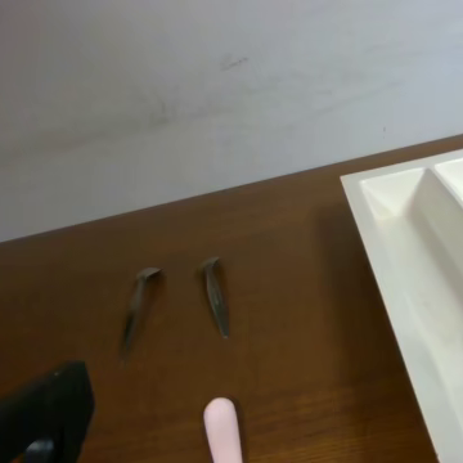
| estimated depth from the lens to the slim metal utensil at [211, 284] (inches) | 16.9 |
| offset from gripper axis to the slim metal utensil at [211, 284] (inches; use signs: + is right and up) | [-3.3, -6.5] |
